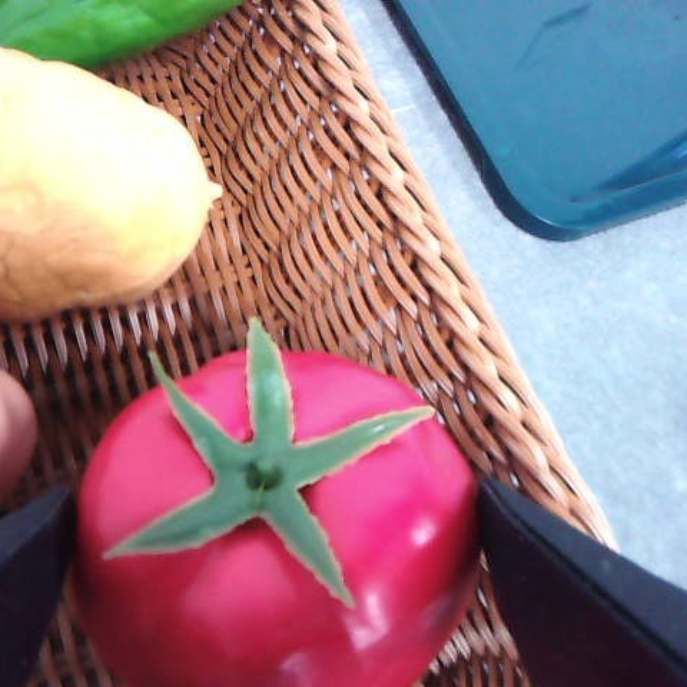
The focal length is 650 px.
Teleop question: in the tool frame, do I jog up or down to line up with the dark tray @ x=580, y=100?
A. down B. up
B.
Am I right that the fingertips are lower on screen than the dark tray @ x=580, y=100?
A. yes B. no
A.
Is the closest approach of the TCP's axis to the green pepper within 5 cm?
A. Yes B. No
B.
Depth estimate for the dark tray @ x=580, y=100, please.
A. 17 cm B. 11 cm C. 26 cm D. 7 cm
C.
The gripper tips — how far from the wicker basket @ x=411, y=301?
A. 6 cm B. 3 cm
A.
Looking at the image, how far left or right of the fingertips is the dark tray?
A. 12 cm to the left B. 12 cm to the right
B.
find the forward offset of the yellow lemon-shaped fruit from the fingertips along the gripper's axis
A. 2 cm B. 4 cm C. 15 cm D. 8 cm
B.
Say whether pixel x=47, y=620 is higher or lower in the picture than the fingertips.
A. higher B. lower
B.
